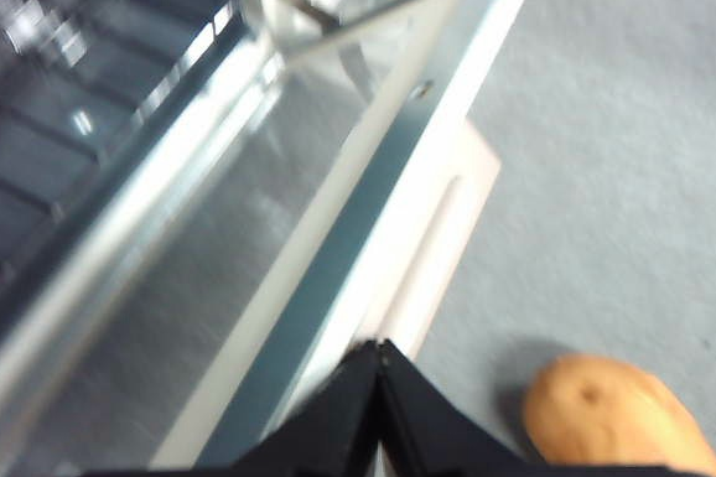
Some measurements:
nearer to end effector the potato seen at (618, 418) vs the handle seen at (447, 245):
handle
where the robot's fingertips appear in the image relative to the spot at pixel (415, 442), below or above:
above
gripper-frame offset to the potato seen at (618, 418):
right: 10.1 cm / down: 8.1 cm / forward: 9.2 cm
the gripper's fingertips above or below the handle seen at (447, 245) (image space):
below
